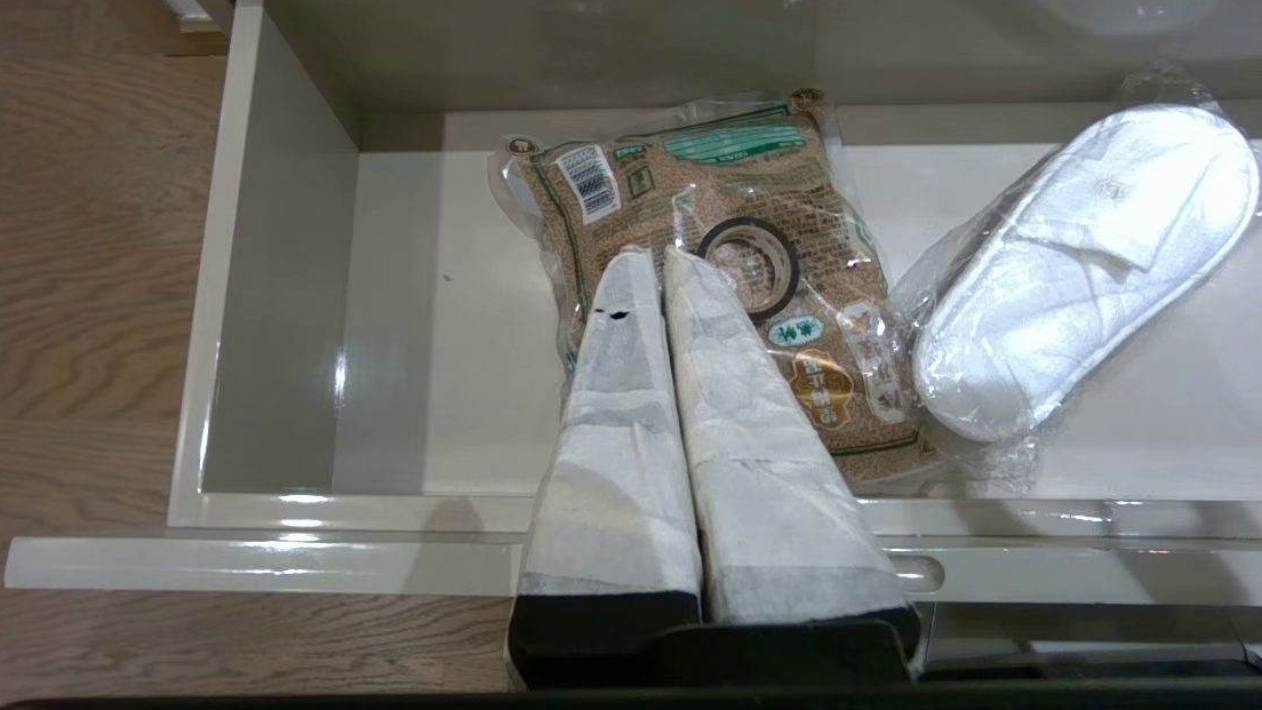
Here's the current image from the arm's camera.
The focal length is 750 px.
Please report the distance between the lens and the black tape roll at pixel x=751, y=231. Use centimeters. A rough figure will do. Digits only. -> 46
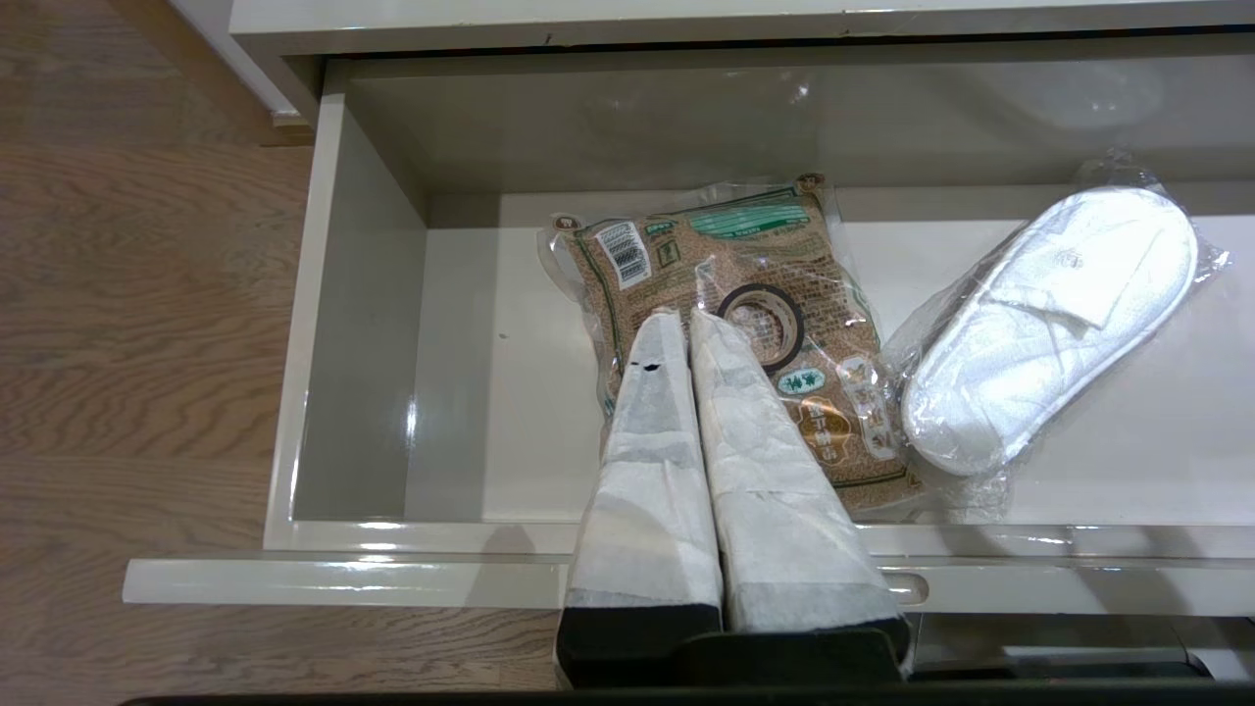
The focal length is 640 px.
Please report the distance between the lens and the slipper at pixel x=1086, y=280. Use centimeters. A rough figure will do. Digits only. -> 45
